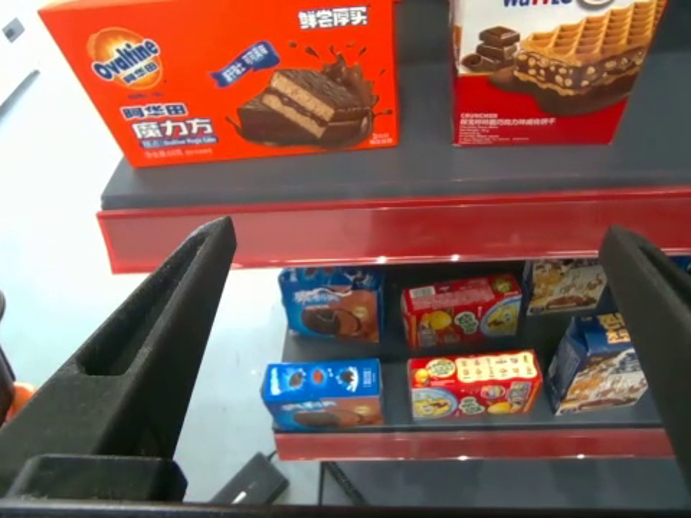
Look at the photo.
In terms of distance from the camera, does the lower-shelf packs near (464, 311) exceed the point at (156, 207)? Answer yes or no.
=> Yes.
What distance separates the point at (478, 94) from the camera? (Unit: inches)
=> 9.9
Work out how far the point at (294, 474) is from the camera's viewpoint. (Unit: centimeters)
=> 97.7
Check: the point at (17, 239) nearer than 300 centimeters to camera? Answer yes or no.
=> Yes.
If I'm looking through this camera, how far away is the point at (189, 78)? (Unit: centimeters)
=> 25.1
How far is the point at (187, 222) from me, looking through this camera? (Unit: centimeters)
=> 27.9
